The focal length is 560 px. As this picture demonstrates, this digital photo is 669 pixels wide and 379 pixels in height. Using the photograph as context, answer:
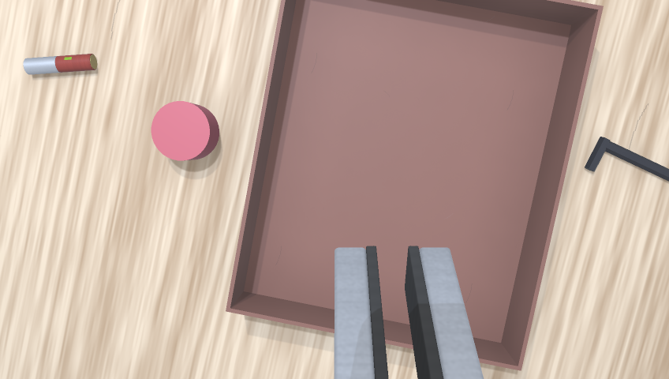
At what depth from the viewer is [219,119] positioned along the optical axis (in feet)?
1.192

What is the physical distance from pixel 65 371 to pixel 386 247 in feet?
0.774

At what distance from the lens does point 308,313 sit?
349 mm

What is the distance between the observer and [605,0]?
1.141ft

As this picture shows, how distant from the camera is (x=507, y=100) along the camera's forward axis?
35.2 cm

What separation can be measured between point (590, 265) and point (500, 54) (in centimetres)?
14.8

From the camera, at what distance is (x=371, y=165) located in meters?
0.358

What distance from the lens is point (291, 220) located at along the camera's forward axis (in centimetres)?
36.3

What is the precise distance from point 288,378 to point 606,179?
0.246 meters

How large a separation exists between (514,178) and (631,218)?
8.0 centimetres

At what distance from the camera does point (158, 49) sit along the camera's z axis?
362mm

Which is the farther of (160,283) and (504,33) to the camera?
(160,283)

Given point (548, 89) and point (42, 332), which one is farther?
point (42, 332)

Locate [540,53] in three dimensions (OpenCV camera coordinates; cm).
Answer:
(13.0, -8.5, 34.9)

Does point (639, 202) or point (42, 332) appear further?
point (42, 332)

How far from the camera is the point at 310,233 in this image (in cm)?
36.3

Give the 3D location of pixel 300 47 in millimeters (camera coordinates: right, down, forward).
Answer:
(-22, -90, 355)
